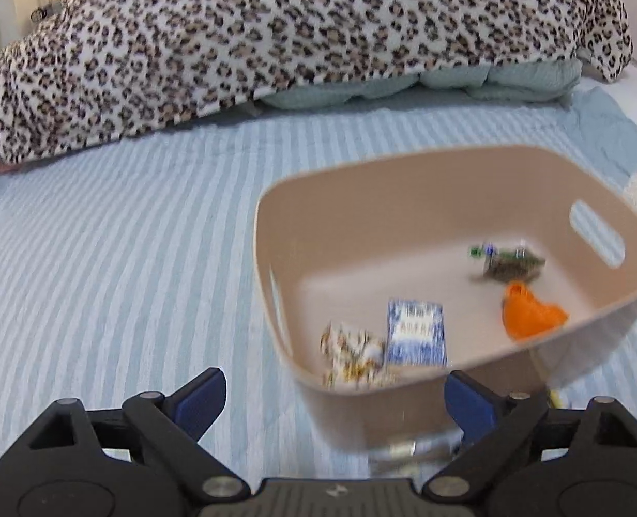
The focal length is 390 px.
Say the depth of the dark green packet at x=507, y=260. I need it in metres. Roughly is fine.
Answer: 0.31 m
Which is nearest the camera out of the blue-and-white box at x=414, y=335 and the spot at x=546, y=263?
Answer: the blue-and-white box at x=414, y=335
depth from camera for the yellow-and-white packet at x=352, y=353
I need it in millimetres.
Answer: 286 mm
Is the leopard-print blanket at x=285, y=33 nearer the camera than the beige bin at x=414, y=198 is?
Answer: no
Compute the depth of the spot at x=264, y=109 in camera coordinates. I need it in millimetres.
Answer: 647 mm
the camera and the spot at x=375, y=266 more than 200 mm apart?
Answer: yes
